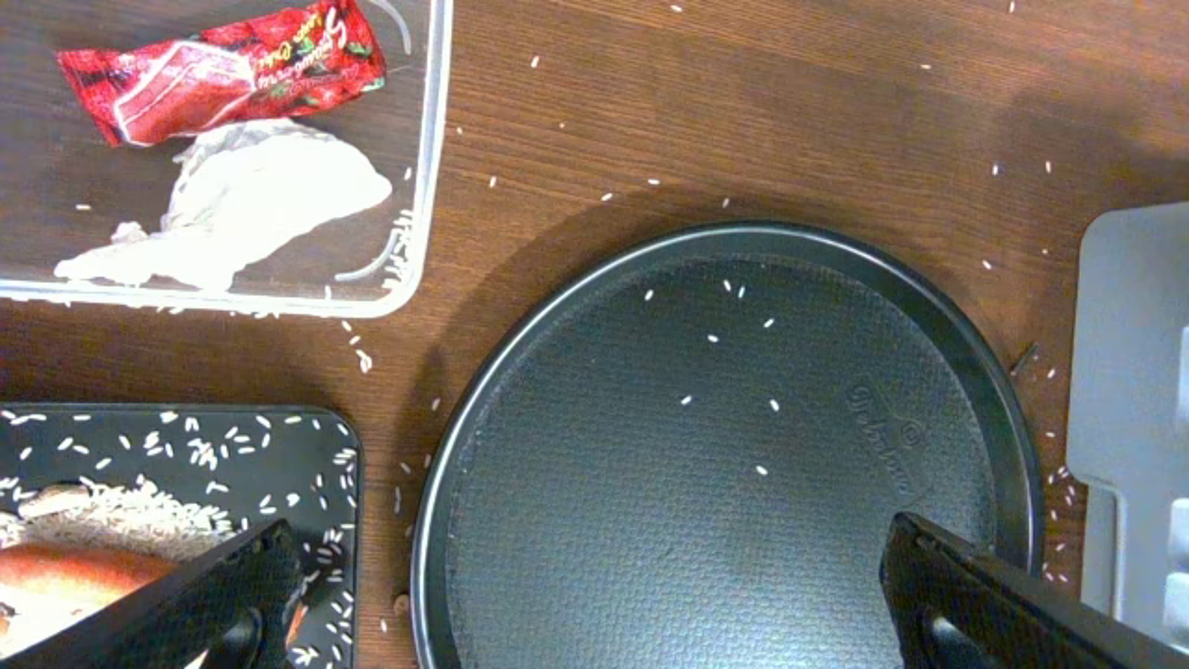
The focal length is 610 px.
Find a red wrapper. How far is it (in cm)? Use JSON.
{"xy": [287, 64], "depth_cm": 28.3}
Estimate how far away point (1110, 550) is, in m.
0.366
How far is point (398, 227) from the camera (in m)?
0.304
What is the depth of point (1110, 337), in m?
0.370
